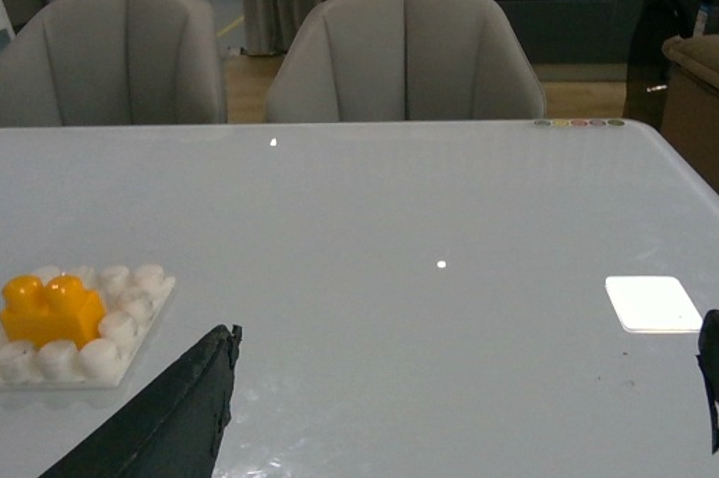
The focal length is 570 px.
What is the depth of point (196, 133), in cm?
86.4
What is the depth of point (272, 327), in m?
0.48
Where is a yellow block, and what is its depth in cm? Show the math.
Pixel: (61, 310)
Edges: (52, 280), (52, 340)
Apparent size = 340 - 280 = 60 px
Physical size: about 4.8 cm
Depth = focal length * physical size / apparent size = 570 * 4.8 / 60 = 45.6 cm
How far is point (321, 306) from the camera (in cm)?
51.2
